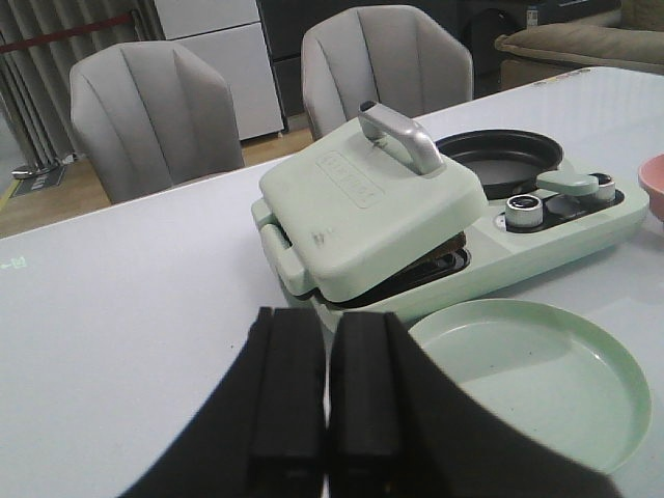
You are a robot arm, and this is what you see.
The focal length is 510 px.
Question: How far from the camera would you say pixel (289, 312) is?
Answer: Approximately 11.0cm.

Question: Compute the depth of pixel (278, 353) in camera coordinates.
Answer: Approximately 9.5cm.

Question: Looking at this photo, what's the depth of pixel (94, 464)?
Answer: Approximately 40.5cm.

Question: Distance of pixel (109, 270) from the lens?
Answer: Approximately 67.8cm.

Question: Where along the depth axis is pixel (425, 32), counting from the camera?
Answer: Approximately 138.3cm.

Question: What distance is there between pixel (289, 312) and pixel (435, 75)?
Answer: Approximately 139.0cm.

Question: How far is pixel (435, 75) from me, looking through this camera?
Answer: Approximately 139.9cm.

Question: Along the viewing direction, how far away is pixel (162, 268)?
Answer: Approximately 66.1cm.

